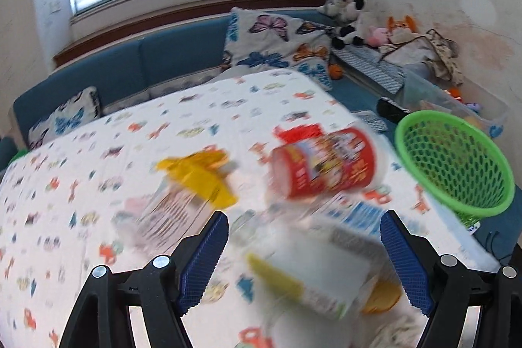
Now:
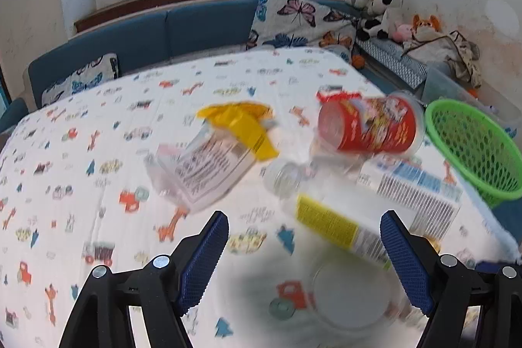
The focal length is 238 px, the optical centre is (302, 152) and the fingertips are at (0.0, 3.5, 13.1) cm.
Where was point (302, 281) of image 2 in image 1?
[262, 328]
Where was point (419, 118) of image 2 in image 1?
[382, 146]
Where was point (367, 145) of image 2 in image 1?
[320, 190]
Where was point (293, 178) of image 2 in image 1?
[250, 227]
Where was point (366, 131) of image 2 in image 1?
[315, 177]
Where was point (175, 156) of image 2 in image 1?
[138, 215]
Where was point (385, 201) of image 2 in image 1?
[339, 249]
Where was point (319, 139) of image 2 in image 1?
[272, 185]
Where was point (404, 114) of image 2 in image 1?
[361, 149]
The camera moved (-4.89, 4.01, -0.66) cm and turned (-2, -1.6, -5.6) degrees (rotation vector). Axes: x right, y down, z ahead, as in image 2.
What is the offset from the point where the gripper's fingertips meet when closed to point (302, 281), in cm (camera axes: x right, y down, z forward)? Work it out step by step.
In image 1: (262, 328)
Lens distortion: too large to triangulate
Estimated depth ~ 19.1 cm
Right of the camera ~ 0.0 cm
Down from the camera ~ 11.6 cm
Offset = (right, down, depth) - fingertips = (0.0, 11.6, 19.1) - (0.0, 3.5, 13.1) = (0.0, 8.1, 6.0) cm
Would the fingertips close on that exact spot? no
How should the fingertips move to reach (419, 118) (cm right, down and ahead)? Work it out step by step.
In image 1: (382, 146)
Lens distortion: too large to triangulate
Estimated depth ~ 26.6 cm
Right of the camera ~ 14.4 cm
Down from the camera ~ -4.2 cm
Offset = (right, down, depth) - fingertips = (14.4, -4.2, 26.6) - (0.0, 3.5, 13.1) = (14.4, -7.7, 13.5) cm
Would the fingertips close on that exact spot? no
